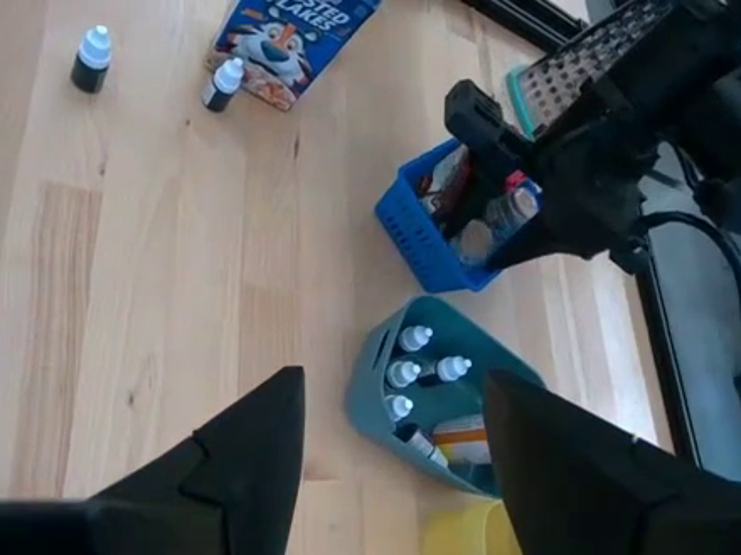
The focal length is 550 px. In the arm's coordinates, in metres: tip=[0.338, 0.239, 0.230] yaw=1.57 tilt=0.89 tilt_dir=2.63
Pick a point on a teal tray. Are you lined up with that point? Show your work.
Teal tray: pixel (447, 402)
Spot straight below the gripper: (139, 475)
Offset right in the image ~ 0.231 m
Offset up in the image ~ 0.067 m
Image right, in the arm's axes = (cos(yaw), sin(yaw)) = (cos(1.57), sin(1.57)) = (0.001, 1.000)
Image up, in the arm's axes = (-sin(yaw), cos(yaw)) = (-1.000, 0.001)
Move = offset right * image right + offset up * image up = 0.231 * (0.001, 1.000) + 0.067 * (-1.000, 0.001) = (-0.067, 0.231) m
Goal = tip + move = (0.338, 0.239) + (-0.067, 0.231) = (0.271, 0.470) m
Length of the move = sqrt((-0.067)**2 + 0.231**2) = 0.241 m
Lined up (within 0.02 m)? 0.241 >= 0.02, so no
